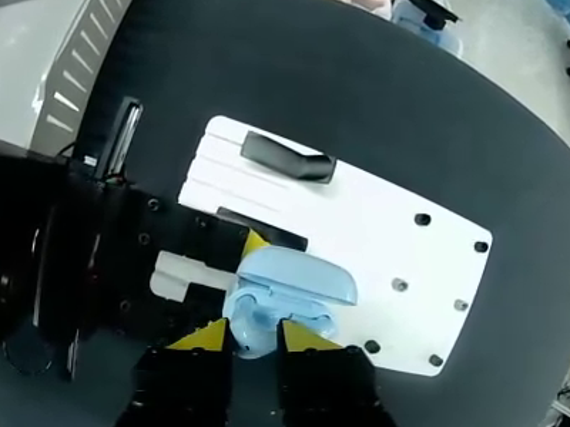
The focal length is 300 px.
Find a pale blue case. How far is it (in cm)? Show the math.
Position in the image: (271, 303)
Edge pixels: (222, 312), (349, 275)
Apparent size = √((349 − 222)² + (312 − 275)²) = 132 px
Actual size ≈ 5.0 cm
Distance = focal length × actual size ÷ apparent size = 300 × 5.0 ÷ 132 = 11.4 cm
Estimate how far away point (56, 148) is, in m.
0.218
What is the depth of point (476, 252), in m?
0.237
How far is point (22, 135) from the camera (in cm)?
25.3
